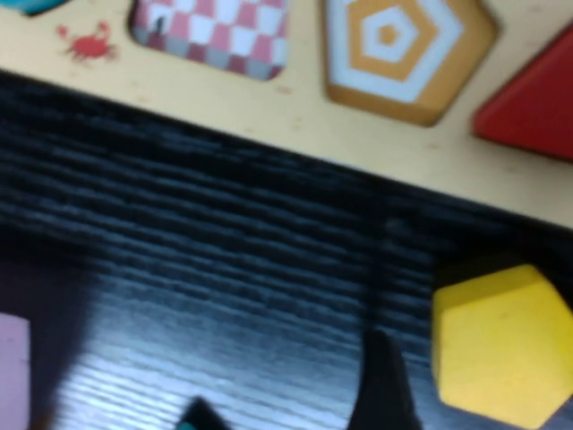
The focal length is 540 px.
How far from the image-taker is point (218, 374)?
0.427 feet

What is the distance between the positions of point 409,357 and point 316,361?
21 mm

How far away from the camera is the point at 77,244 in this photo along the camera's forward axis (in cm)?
12.2

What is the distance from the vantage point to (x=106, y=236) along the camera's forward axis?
0.391 ft

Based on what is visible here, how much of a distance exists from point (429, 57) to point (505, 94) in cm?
1.4

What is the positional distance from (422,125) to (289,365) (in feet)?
0.209

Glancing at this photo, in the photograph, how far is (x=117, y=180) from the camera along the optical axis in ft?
0.359

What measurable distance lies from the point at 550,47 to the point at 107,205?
8.7 centimetres

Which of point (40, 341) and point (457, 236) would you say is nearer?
point (457, 236)

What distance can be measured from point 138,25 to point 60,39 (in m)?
0.013

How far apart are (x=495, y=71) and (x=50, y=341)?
4.64 inches

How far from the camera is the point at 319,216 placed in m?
0.109

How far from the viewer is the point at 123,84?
95 mm

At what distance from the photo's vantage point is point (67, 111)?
0.339 ft

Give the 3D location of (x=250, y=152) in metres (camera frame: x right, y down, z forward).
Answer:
(-0.006, -0.013, 0.102)

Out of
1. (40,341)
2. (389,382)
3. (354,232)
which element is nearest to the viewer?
(389,382)

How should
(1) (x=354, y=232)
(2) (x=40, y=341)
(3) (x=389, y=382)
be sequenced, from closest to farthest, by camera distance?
1. (3) (x=389, y=382)
2. (1) (x=354, y=232)
3. (2) (x=40, y=341)

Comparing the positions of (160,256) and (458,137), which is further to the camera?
(160,256)

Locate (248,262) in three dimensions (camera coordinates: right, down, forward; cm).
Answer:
(-0.7, 0.9, 11.7)

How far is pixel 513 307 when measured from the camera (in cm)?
9.7

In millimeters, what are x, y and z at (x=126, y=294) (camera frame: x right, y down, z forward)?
(-36, 17, 126)

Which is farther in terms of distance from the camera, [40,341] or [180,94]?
[40,341]

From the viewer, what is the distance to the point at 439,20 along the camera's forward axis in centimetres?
8.9
